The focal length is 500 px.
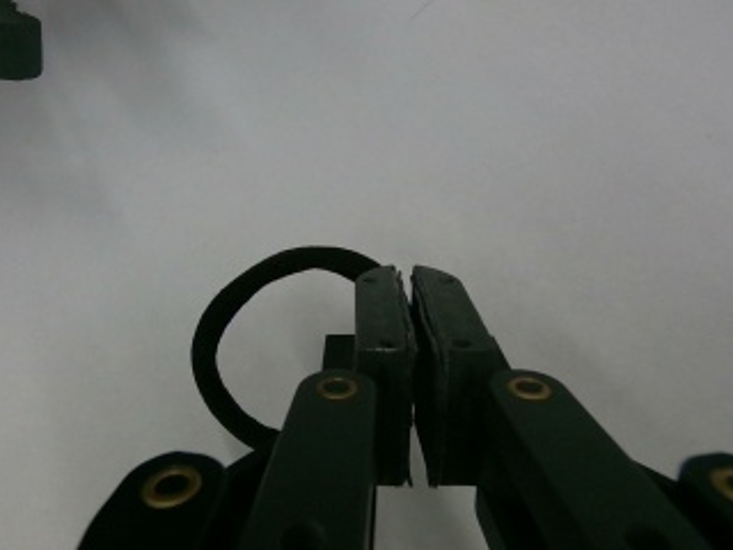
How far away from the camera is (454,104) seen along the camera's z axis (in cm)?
17.6

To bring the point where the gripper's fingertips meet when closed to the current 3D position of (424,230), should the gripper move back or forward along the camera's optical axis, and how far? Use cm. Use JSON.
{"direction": "forward", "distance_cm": 4.1}

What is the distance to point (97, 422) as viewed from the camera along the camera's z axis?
5.26 inches

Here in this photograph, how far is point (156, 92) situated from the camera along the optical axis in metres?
0.192

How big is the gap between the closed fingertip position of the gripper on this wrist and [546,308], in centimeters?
5.0

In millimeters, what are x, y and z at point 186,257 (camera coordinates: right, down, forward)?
(-56, -5, 155)

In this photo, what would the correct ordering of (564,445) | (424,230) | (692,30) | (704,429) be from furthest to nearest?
(692,30), (424,230), (704,429), (564,445)

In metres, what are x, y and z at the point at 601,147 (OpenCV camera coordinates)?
(0.076, -0.041, 0.162)

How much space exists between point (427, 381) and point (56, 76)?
207mm

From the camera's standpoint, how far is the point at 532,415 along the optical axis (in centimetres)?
6.2

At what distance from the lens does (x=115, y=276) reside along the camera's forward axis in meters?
0.154

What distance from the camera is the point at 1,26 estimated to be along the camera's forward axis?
0.125m

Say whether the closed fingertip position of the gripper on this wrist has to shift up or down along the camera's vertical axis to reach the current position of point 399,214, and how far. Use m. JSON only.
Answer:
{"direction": "up", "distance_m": 0.025}

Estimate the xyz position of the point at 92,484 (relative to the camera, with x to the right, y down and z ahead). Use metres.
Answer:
(-0.070, 0.054, 0.126)

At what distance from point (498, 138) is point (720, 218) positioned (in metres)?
0.070

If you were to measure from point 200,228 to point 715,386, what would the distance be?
0.152 meters

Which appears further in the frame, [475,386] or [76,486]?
[76,486]

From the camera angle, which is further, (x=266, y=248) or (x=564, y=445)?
(x=266, y=248)

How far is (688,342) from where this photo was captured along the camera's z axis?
0.430 feet

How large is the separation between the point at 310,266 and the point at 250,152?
55 millimetres

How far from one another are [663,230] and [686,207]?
0.038ft

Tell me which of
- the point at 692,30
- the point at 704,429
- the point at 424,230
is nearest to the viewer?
the point at 704,429

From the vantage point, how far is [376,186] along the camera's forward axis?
0.532 feet

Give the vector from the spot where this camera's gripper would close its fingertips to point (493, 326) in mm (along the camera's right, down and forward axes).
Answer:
(27, 8, 25)

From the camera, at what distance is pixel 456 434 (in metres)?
0.074

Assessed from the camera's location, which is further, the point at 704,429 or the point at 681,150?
the point at 681,150

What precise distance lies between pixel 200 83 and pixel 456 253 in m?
0.122
